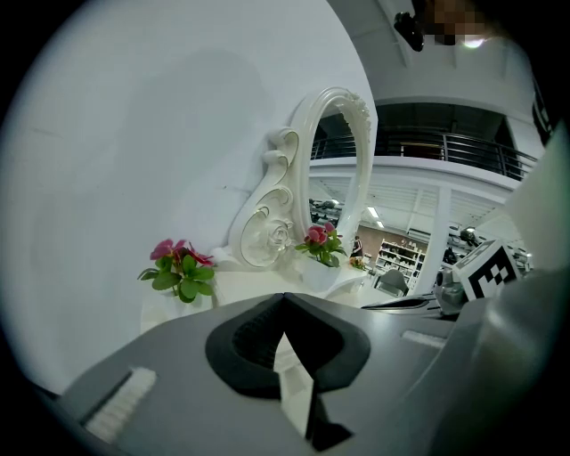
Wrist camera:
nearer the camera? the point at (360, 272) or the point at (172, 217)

The point at (172, 217)

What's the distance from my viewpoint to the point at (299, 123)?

27.1 cm

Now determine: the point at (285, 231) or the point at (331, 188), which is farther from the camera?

The point at (331, 188)

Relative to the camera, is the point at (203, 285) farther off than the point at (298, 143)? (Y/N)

N

